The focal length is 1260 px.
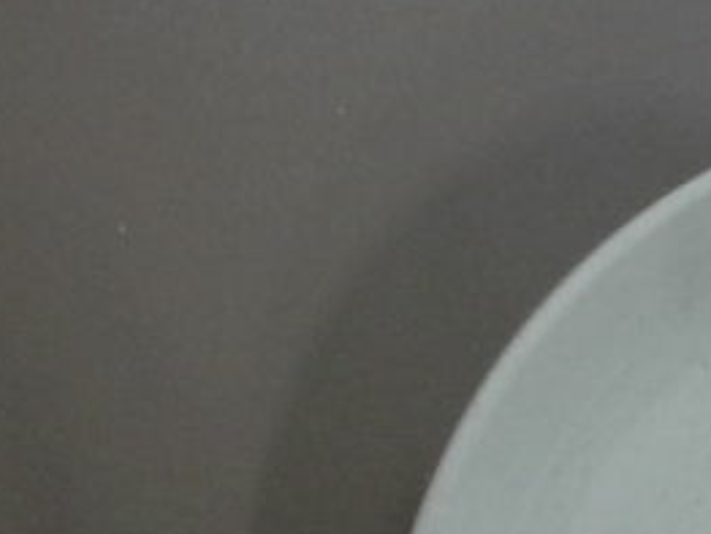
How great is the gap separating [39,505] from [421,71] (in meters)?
0.10

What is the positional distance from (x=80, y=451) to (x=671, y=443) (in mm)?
99

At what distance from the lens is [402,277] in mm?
222

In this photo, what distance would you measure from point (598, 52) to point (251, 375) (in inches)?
3.60

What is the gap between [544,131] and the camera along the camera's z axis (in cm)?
23.4

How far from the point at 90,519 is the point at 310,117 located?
7.6cm

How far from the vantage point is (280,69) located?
0.742 ft

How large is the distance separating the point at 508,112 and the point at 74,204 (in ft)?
0.26

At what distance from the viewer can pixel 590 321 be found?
0.706 feet

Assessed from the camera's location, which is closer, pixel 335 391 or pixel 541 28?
pixel 335 391

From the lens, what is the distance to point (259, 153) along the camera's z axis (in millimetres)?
222

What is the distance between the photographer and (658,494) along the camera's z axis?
0.22m

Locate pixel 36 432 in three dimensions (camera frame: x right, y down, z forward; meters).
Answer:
(-0.049, 0.025, 0.205)

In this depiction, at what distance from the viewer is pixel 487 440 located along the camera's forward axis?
0.21 metres

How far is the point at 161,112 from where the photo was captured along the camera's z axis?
0.22m

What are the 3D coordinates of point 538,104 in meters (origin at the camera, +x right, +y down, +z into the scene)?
(0.035, -0.031, 0.235)

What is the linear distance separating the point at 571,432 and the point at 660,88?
7.2cm

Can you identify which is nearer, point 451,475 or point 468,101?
point 451,475

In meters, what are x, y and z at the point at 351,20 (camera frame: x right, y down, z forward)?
(-0.001, -0.045, 0.231)

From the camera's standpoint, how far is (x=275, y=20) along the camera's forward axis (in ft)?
0.75
